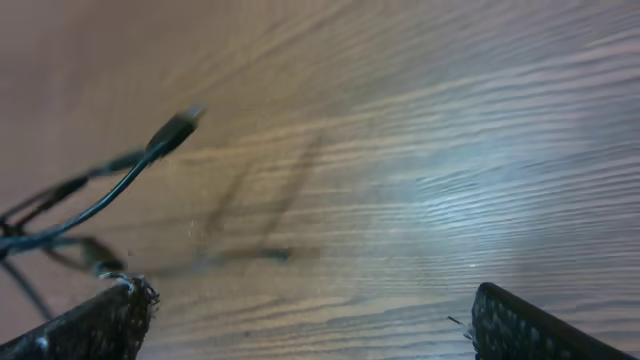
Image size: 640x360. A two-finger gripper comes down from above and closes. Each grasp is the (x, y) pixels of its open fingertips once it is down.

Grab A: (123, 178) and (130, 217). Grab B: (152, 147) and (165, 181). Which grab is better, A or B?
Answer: B

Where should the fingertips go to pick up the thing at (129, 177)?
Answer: [[147, 145], [155, 191]]

